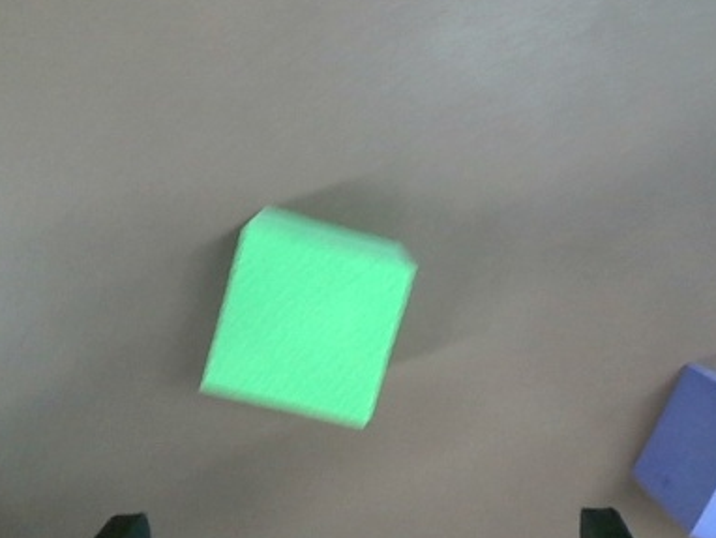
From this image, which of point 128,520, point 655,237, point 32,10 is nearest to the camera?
point 128,520

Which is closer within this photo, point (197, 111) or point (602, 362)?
point (197, 111)

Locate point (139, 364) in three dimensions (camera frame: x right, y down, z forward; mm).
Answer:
(-92, 41, 317)

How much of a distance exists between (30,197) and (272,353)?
0.420 ft

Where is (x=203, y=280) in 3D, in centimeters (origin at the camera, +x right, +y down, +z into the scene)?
(-6.5, 0.5, 31.2)

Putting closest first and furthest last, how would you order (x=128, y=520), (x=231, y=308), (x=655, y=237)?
(x=128, y=520) → (x=231, y=308) → (x=655, y=237)

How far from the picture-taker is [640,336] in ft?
1.059

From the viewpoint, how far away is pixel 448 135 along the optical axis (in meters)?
0.306

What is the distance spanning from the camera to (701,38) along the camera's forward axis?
30.2 cm

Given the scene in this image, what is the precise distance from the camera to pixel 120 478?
32.5 centimetres

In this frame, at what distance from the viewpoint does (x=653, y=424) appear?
330mm

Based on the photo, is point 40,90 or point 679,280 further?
point 679,280

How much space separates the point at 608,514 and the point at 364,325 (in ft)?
0.416

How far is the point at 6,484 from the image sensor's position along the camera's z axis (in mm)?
323

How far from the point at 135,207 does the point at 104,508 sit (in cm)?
13.4

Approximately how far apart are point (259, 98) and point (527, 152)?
0.115m

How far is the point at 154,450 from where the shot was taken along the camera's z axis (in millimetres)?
323

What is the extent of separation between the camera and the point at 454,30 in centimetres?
29.9

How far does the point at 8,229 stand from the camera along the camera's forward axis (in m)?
0.306

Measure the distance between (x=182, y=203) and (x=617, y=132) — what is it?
0.188 metres

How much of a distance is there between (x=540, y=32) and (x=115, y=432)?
0.250m

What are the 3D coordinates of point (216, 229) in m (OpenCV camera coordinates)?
(-0.059, -0.017, 0.309)

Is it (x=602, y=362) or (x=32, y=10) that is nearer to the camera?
(x=32, y=10)
